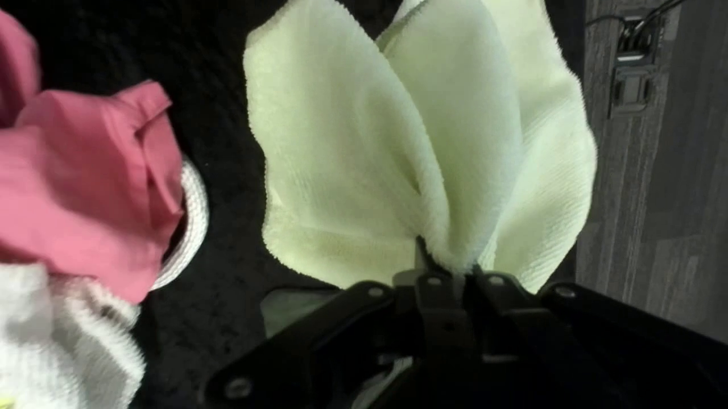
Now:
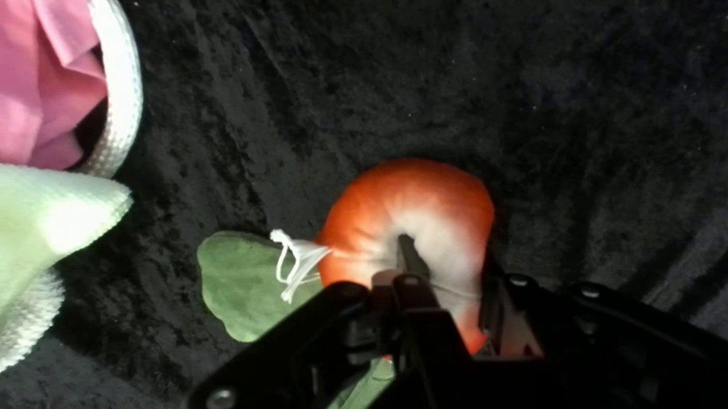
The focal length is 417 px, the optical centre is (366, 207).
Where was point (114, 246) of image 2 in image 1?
[168, 325]
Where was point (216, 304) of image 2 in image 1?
hidden
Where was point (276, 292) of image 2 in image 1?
hidden
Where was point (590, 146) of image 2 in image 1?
hidden
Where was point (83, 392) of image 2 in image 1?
out of view
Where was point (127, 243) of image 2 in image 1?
[180, 320]
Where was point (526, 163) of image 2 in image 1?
hidden
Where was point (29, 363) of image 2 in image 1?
out of view
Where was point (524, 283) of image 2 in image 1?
on the gripper
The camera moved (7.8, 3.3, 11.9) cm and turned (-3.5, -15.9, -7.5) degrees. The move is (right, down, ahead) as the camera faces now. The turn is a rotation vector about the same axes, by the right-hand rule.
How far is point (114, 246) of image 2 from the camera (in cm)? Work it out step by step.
In image 1: (168, 325)
Lens distortion: small
Corrected for the turn = (168, 325) rotated by (3.5, 15.9, 7.5) degrees = (287, 272)
Parallax in x = 287 − 114 = 173 px
Pixels from centre = 287 − 366 = -79 px
Depth = (focal length × move right − pixels from centre × move ahead) / parallax = (417 × 7.8 − (-79) × 11.9) / 173 = (3252.6 − (-940.1)) / 173 = 4192.7 / 173 = 24.2 cm
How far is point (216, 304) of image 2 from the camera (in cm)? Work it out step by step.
In image 1: hidden, so can't triangulate
Depth ≈ 22.9 cm
